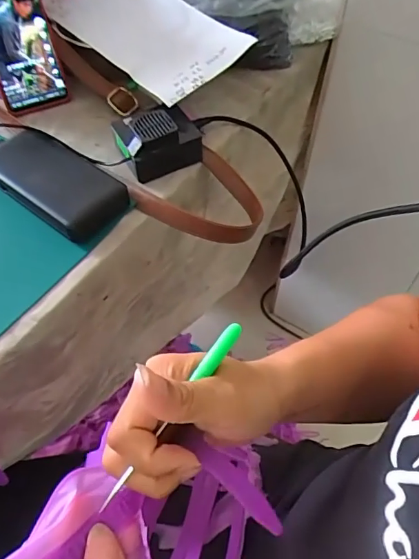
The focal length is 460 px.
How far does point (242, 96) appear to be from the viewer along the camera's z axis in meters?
0.570

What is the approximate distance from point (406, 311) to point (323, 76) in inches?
17.75

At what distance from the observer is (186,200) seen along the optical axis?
0.498 m

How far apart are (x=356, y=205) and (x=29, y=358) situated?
0.665m

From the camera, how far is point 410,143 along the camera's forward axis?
0.750 meters

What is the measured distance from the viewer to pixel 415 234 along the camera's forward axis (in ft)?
2.804

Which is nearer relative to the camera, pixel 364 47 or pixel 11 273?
pixel 11 273

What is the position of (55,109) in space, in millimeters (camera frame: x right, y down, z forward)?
(-185, -204, 541)

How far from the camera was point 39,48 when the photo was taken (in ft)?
1.668

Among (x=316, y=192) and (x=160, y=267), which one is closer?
(x=160, y=267)

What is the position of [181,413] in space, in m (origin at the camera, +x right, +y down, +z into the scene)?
(-0.013, 0.063, 0.218)

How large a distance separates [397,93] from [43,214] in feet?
1.755

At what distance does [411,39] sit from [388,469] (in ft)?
1.867

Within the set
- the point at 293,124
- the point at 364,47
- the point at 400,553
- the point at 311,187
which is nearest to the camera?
the point at 400,553

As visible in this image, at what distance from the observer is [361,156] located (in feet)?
2.542

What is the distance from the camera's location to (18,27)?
492 millimetres

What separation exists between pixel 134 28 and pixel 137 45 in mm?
28

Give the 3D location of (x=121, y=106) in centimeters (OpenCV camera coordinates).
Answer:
(-10.2, -20.1, 52.7)

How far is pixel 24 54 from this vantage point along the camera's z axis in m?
0.507

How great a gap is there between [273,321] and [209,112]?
778 millimetres

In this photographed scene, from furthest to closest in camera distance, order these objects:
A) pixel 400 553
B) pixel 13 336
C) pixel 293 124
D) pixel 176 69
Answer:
pixel 293 124, pixel 176 69, pixel 13 336, pixel 400 553

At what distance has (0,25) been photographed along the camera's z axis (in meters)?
0.484

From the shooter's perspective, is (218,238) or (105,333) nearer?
(218,238)
